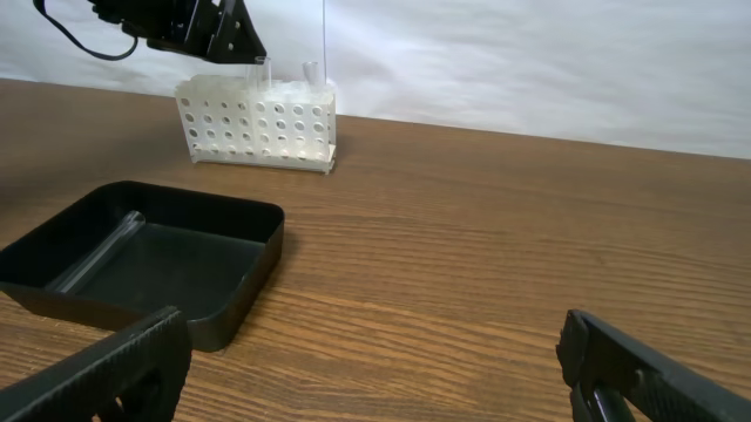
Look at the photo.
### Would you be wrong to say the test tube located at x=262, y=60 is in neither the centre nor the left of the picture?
Yes.

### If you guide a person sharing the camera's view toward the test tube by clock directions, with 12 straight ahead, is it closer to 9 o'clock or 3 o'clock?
9 o'clock.

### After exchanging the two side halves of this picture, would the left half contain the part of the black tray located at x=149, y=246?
No.

